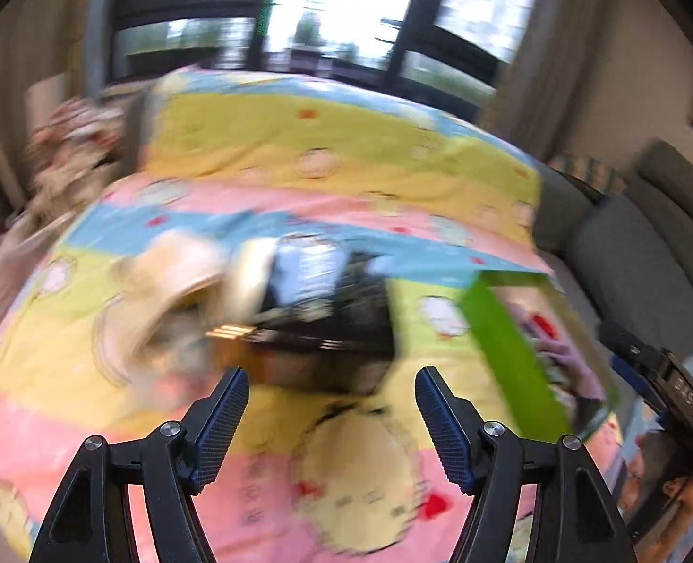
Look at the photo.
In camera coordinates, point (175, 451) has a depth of 59 millimeters.
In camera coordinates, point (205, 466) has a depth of 62 millimeters.
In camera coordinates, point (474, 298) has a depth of 370 millimeters.
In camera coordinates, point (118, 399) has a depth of 196 millimeters.
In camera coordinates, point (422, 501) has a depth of 204 millimeters.
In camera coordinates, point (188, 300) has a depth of 221 millimeters.
